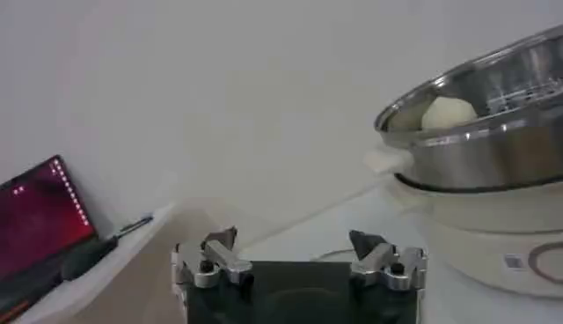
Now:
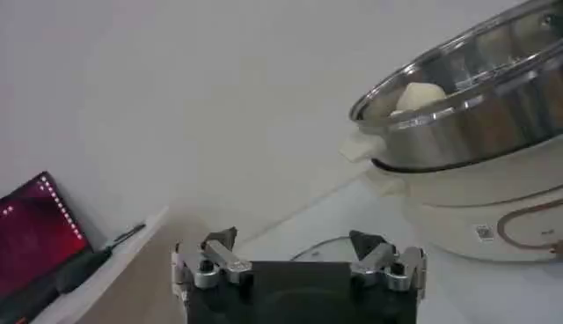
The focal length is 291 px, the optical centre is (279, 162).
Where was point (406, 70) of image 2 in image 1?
[436, 83]
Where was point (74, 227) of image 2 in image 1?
[81, 213]
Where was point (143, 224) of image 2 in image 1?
[151, 217]
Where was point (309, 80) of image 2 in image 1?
[330, 85]
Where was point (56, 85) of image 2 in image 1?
[77, 70]
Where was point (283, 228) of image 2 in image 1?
[291, 233]
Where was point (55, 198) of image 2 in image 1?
[66, 182]
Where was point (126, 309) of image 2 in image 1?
[125, 299]
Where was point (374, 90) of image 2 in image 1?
[400, 101]
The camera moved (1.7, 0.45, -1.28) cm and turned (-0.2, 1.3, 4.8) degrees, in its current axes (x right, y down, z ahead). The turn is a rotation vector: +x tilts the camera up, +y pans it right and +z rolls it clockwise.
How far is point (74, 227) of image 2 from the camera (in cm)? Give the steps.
Match in image 1: (81, 213)
Lens distortion: small
Without the rotation = (81, 213) rotated by (0.2, -1.3, -4.8) degrees = (76, 230)
Parallax in y = 230 - 227 = 3 px, too small to triangulate
Depth by eye ≈ 75.1 cm
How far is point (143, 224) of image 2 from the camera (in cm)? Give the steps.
Match in image 1: (151, 217)
Lens distortion: small
Without the rotation = (151, 217) rotated by (0.2, -1.3, -4.8) degrees = (148, 227)
Parallax in x = 148 - 143 = 5 px, too small to triangulate
Depth by eye ≈ 68.1 cm
